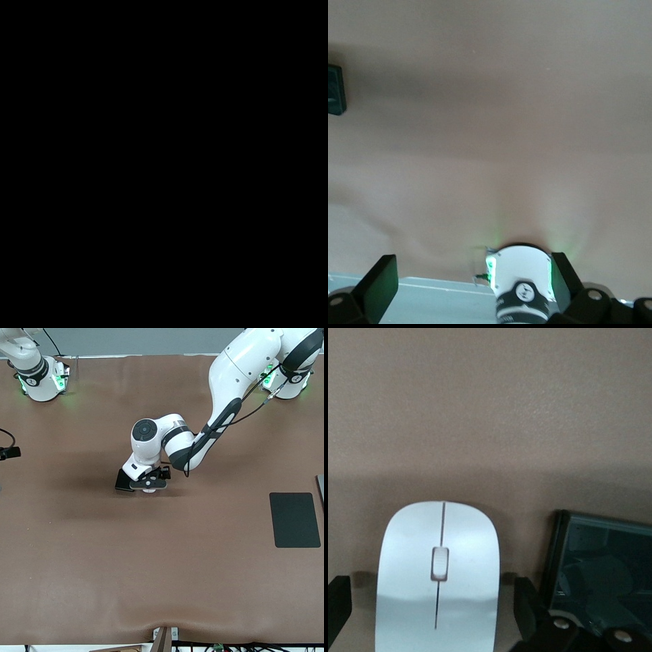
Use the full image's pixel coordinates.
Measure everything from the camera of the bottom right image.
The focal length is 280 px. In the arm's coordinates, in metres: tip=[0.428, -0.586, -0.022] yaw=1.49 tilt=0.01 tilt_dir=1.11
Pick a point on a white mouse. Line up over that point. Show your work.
White mouse: pixel (439, 580)
Spot straight below the gripper: (432, 594)
Offset right in the picture ~ 0.006 m
Offset up in the picture ~ 0.026 m
Picture right, in the arm's axes = (cos(yaw), sin(yaw)) = (cos(1.49), sin(1.49)) = (0.081, 0.997)
Picture up, in the arm's axes = (-sin(yaw), cos(yaw)) = (-0.997, 0.081)
Move = offset right * picture right + offset up * picture up = 0.006 * (0.081, 0.997) + 0.026 * (-0.997, 0.081) = (-0.025, 0.008) m
New position = tip + move = (0.428, -0.586) + (-0.025, 0.008) = (0.403, -0.578) m
Distance to move = sqrt((-0.025)**2 + 0.008**2) = 0.026 m
Lined up before moving (within 0.02 m)? 0.026 >= 0.02, so no
